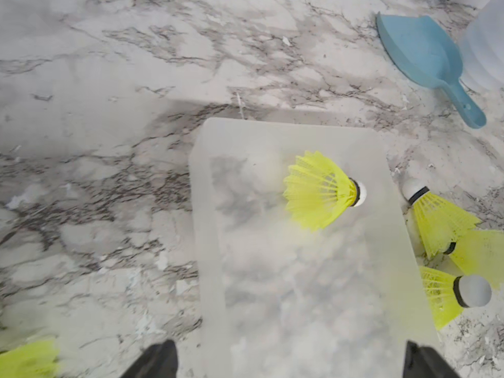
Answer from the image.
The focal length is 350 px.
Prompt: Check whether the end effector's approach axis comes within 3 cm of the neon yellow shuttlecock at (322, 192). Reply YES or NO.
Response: NO.

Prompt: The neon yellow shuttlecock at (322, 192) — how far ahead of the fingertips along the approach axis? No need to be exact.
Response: About 19 cm, forward only.

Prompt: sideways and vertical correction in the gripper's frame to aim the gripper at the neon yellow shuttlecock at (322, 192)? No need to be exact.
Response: Go 3 cm right and 7 cm down.

